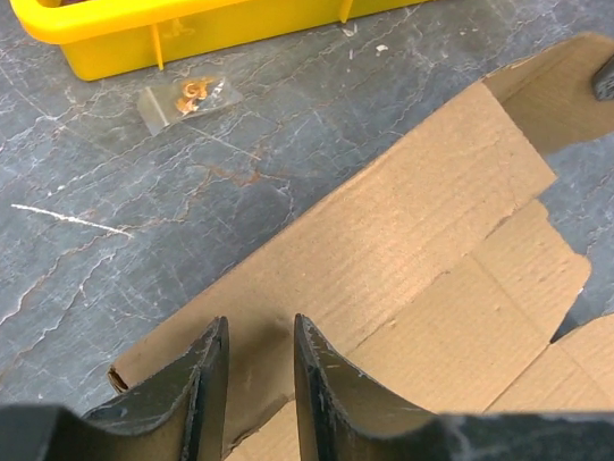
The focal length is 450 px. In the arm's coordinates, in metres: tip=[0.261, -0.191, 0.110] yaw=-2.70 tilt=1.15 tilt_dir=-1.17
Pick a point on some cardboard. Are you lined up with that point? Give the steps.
Cardboard: pixel (432, 270)
Spot straight below the gripper: (257, 333)
Error right in the picture ~ 0.066 m
Error up in the picture ~ 0.024 m
Picture right, in the arm's axes = (cos(yaw), sin(yaw)) = (cos(-2.70), sin(-2.70)) = (-0.904, -0.427)
Picture up, in the arm's axes = (-sin(yaw), cos(yaw)) = (0.427, -0.904)
Move = error right * picture right + error up * picture up = 0.066 * (-0.904, -0.427) + 0.024 * (0.427, -0.904) = (-0.049, -0.050) m
Goal = tip + move = (0.261, -0.191) + (-0.049, -0.050) = (0.212, -0.241) m
Length of the move = sqrt((-0.049)**2 + (-0.050)**2) = 0.070 m
Lined up (within 0.02 m)? 0.070 >= 0.02, so no
